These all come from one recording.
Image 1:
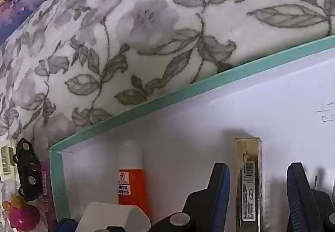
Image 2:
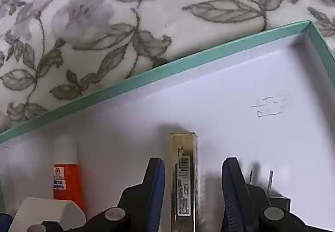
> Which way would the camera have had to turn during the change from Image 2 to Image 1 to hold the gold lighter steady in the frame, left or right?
Right
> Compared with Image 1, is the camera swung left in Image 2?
No
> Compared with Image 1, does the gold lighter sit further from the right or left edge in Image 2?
Right
